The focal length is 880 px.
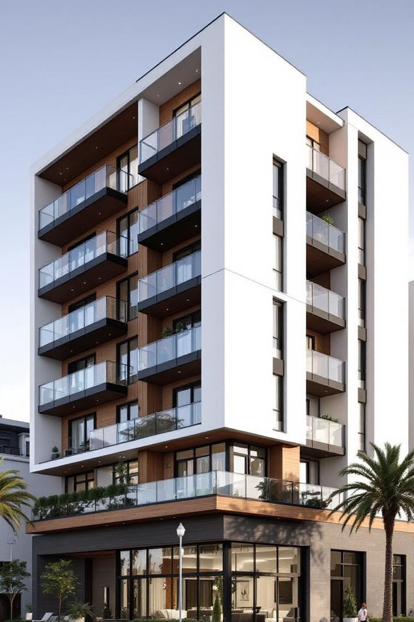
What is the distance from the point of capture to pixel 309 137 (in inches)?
1867

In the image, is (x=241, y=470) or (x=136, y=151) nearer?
(x=241, y=470)

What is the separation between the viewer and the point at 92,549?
43926mm

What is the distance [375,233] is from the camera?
48.7 meters

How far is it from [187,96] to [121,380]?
48.9 feet

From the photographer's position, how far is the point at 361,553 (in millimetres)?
44040

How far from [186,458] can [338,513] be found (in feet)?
25.7

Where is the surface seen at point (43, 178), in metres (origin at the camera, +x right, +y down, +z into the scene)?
(-10.05, -8.15, 54.02)

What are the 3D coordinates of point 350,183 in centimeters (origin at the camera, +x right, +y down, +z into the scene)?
(771, -685, 4742)

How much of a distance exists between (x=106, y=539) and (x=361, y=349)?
1671 centimetres

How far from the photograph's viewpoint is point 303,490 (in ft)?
131

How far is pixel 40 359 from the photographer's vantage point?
167ft

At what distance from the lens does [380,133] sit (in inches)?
2000

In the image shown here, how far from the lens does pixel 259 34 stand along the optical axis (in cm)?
4191

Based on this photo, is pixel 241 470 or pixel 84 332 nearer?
pixel 241 470

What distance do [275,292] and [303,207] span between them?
505cm

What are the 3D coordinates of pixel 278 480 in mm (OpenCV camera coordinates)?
(3138, 7485, 38666)

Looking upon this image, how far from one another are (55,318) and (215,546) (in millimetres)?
20307

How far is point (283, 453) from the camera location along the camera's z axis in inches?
1593

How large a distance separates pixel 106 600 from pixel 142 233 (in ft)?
65.8

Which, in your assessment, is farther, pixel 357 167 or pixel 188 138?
pixel 357 167
